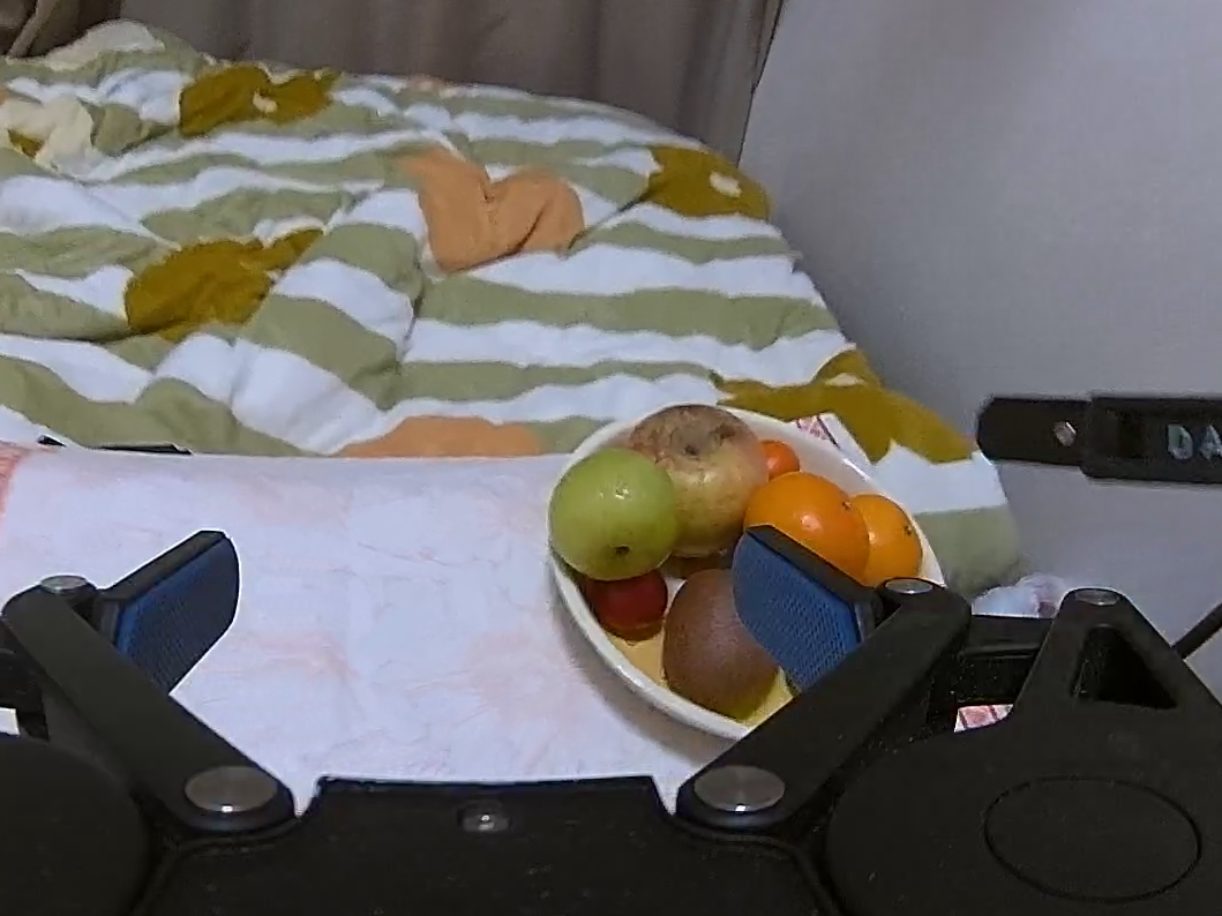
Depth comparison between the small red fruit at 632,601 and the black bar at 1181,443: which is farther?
The small red fruit sits farther back.
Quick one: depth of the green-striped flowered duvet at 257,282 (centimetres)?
Looks like 78.4 centimetres.
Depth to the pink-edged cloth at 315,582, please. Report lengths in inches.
Maybe 14.2 inches.
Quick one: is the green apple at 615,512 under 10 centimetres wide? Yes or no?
Yes.
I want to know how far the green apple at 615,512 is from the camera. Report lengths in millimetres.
That's 331 millimetres.
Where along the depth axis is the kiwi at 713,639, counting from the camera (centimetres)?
About 32.6 centimetres from the camera.
